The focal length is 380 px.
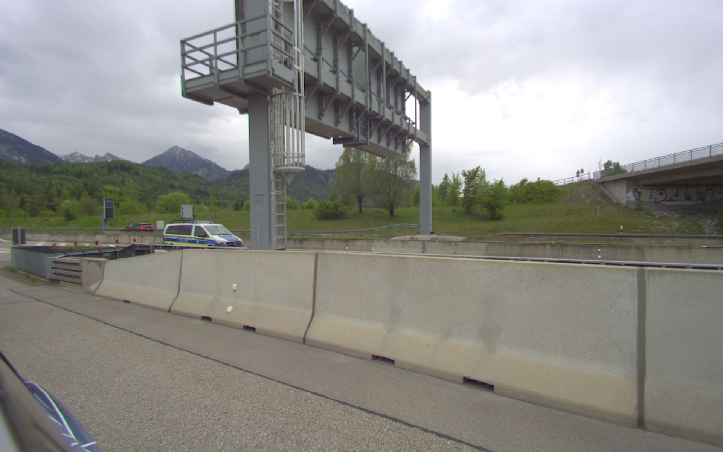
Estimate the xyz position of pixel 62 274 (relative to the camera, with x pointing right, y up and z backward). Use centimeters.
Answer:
(-849, -140, -1088)

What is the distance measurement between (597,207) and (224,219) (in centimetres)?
5814

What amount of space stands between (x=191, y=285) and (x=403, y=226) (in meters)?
38.0

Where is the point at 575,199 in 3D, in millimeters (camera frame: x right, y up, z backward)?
(32290, 3561, -55162)

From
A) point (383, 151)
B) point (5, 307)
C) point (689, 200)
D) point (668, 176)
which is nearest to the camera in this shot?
point (5, 307)

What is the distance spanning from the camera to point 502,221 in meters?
45.8

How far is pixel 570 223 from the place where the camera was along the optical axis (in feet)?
134

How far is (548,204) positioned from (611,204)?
7.79 meters

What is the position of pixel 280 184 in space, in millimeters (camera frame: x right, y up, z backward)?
(-1955, 1003, -9730)

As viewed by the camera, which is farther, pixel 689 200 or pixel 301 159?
pixel 689 200

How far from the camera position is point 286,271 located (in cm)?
533

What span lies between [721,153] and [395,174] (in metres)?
33.6

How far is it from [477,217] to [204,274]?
1856 inches

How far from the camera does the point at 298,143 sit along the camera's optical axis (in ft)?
30.0

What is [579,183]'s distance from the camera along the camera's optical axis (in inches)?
2352

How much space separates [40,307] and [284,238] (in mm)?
5184

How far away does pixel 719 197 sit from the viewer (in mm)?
47665

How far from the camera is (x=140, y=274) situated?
315 inches

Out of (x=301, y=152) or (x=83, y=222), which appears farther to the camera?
(x=83, y=222)

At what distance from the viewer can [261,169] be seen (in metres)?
9.48

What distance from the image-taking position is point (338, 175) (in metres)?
60.0

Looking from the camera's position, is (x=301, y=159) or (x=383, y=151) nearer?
(x=301, y=159)

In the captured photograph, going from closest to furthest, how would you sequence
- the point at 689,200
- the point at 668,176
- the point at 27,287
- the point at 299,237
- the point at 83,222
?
1. the point at 27,287
2. the point at 299,237
3. the point at 668,176
4. the point at 689,200
5. the point at 83,222
